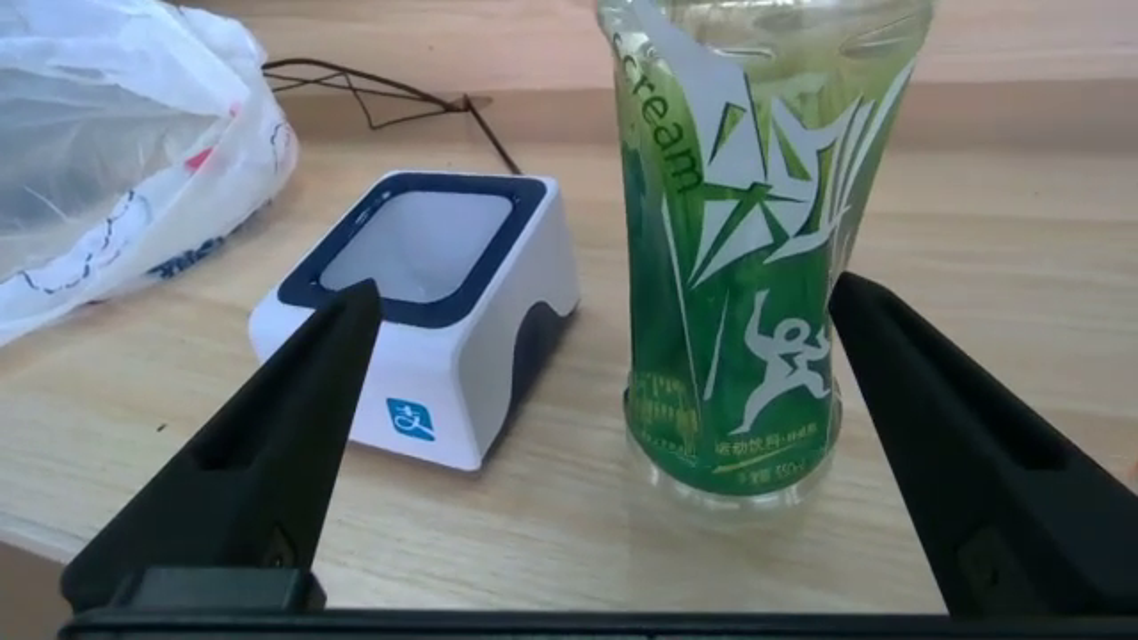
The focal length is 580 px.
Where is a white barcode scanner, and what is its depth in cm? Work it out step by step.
Pixel: (456, 237)
Edge pixels: (330, 232), (542, 366)
Size in pixels = √((542 − 330)² + (366 − 232)²) = 251 px
Real size ≈ 10.9 cm
Depth = focal length × real size ÷ size in pixels = 580 × 10.9 ÷ 251 = 25.2 cm
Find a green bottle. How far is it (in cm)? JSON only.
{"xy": [760, 80], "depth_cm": 10.5}
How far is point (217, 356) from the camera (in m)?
0.304
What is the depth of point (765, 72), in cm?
10.3
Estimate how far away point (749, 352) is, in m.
0.150
